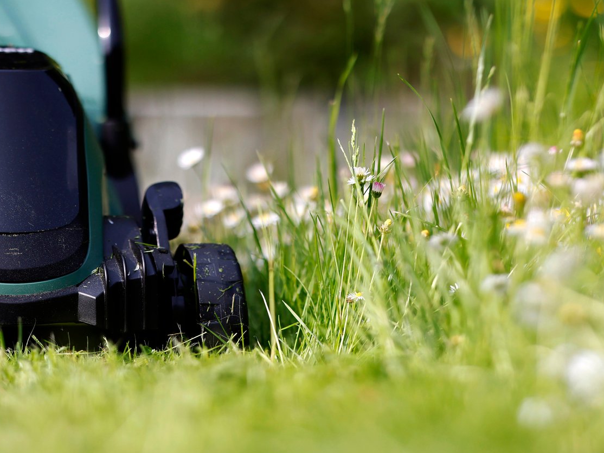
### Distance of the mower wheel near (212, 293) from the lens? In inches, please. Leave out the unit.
45.0

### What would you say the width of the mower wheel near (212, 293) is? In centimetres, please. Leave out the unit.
4.4

